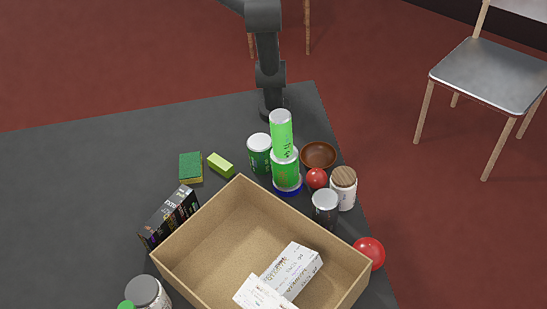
I'd like to know the distance between the block near 220,165 and the box near 169,217.
Answer: 234 millimetres
how far away is the block near 220,165 from the camera in this shot
Answer: 1233 millimetres
Which is nearest the camera out of the bowl near 318,155 and the box near 169,217?
Answer: The box
